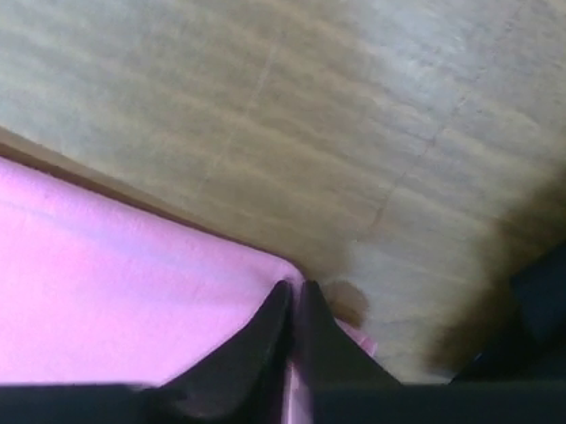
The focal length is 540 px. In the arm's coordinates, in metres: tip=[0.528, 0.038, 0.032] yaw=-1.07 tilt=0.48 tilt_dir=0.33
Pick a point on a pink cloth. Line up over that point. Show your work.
Pink cloth: at (22, 277)
Where the gripper would land: (296, 284)
Error right in the image ~ -0.075 m
Error up in the image ~ 0.006 m
Image right, in the arm's axes = (cos(yaw), sin(yaw)) = (cos(-1.07), sin(-1.07)) = (0.480, -0.877)
Image up, in the arm's axes = (-sin(yaw), cos(yaw)) = (0.877, 0.480)
Move = error right * image right + error up * image up = -0.075 * (0.480, -0.877) + 0.006 * (0.877, 0.480) = (-0.031, 0.069) m
Goal = tip + move = (0.528, 0.038) + (-0.031, 0.069) = (0.497, 0.107) m
Length of the move = sqrt((-0.031)**2 + 0.069**2) = 0.076 m
Lined up before moving (within 0.02 m)? 0.076 >= 0.02, so no
